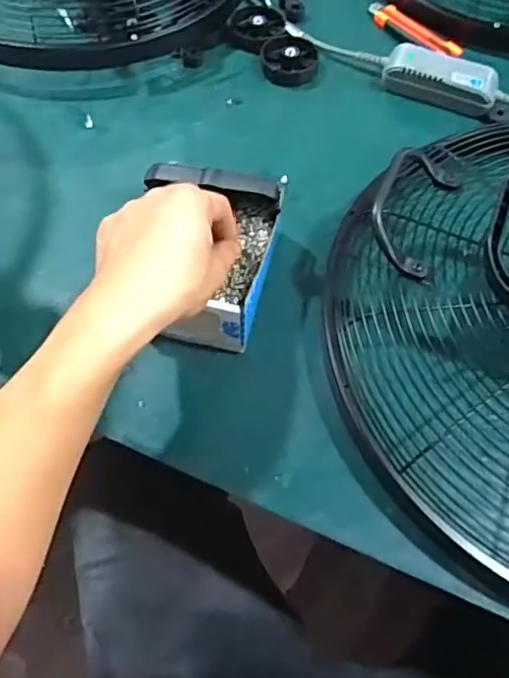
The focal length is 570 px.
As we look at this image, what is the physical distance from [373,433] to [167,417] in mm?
164

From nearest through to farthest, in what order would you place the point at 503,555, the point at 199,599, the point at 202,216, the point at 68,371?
the point at 68,371, the point at 202,216, the point at 503,555, the point at 199,599

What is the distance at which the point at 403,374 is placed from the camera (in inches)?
18.94

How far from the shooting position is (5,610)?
0.329 metres

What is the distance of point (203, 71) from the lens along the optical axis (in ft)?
2.089

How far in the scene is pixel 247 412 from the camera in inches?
18.77

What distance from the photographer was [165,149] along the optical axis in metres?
0.597

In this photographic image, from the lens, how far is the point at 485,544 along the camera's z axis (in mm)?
422

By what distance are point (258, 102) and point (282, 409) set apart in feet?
1.173

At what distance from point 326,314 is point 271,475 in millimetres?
141

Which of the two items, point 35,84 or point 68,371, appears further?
point 35,84

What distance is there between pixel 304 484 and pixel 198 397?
0.109 metres

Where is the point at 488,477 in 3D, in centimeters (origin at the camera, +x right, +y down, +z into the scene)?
(18.0, 10.4, 45.1)

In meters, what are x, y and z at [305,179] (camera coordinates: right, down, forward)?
(0.053, -0.166, 0.575)

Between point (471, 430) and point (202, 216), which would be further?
point (471, 430)

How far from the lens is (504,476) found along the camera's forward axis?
17.82 inches

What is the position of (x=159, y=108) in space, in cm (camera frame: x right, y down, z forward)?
(-10.7, -25.7, 61.5)

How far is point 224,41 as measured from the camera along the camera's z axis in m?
0.660

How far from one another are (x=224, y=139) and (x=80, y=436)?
37.9 centimetres

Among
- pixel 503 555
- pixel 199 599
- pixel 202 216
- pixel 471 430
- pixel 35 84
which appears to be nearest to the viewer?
pixel 202 216

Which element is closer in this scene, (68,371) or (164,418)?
(68,371)

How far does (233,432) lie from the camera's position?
47.1 cm

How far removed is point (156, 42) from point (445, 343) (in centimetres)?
44.8
